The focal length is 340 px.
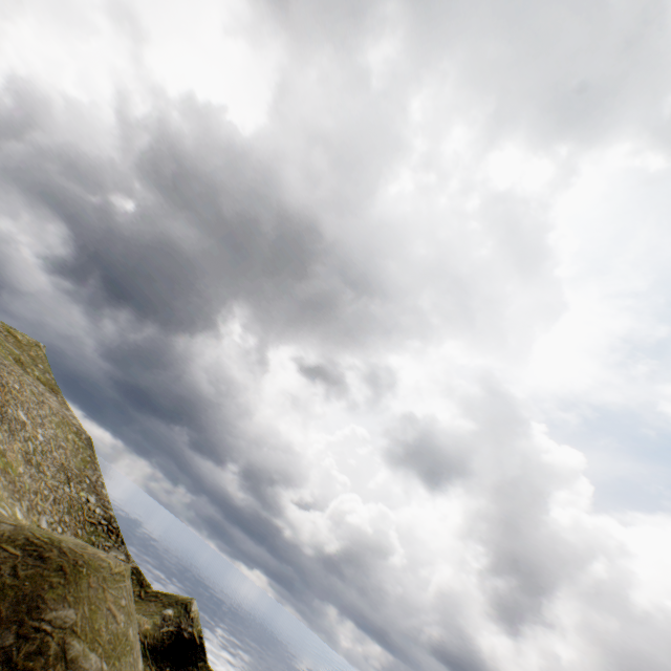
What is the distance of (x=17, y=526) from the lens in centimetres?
1797

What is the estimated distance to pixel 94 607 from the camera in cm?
1653

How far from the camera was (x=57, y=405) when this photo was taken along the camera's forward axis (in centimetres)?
5122

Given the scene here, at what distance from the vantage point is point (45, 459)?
3772 centimetres

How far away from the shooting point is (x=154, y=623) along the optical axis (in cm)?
3086

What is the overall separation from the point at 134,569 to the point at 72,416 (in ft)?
92.6

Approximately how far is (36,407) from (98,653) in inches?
1466

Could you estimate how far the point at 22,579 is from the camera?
14898mm

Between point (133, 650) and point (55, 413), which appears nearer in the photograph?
point (133, 650)

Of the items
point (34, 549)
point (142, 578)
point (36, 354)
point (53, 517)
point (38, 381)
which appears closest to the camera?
point (34, 549)

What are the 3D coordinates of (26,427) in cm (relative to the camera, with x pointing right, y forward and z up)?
(-3402, 3697, -1011)

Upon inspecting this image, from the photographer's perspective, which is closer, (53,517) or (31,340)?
(53,517)

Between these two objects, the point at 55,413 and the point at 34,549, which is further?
the point at 55,413

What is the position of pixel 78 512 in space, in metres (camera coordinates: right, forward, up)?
(-29.37, 38.28, -20.16)

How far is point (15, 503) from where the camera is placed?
29.2m

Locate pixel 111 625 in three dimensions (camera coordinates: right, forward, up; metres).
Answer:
(-11.24, 16.84, -14.55)

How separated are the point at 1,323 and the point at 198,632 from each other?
61918 mm

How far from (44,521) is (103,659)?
83.3 ft

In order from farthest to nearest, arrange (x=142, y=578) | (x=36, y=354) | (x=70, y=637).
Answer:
(x=36, y=354)
(x=142, y=578)
(x=70, y=637)

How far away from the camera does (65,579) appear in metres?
15.9

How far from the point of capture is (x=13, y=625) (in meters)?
13.4

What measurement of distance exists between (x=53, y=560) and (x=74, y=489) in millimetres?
29985

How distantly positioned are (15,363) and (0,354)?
5.15 metres
